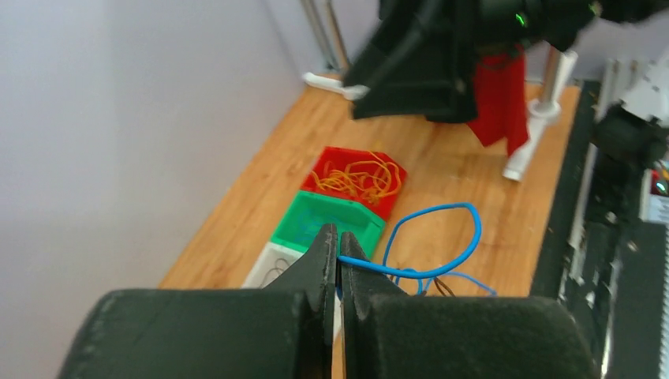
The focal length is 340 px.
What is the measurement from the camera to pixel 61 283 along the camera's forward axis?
60.9cm

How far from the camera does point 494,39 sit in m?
0.263

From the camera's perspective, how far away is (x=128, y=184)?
2.198 feet

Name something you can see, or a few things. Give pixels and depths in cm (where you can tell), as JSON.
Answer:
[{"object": "red bin", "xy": [392, 197], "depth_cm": 66.0}, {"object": "blue cable", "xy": [429, 274]}]

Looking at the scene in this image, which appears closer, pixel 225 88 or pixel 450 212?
pixel 450 212

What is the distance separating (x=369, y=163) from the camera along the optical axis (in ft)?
2.295

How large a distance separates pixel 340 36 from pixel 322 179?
37.1 centimetres

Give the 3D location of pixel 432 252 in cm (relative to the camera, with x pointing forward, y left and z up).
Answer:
(60.4, -16.4, -10.5)

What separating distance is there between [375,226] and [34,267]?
59.1 cm

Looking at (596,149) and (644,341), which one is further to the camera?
(596,149)

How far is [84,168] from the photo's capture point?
60.2 cm

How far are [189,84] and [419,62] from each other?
24.90 inches

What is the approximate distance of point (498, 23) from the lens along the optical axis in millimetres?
255

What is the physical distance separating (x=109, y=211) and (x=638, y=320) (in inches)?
34.62

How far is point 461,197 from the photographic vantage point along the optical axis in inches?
25.61

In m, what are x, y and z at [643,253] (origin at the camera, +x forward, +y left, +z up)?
(0.494, -0.445, -0.089)

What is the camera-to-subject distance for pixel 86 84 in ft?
1.892

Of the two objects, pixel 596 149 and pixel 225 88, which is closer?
pixel 596 149
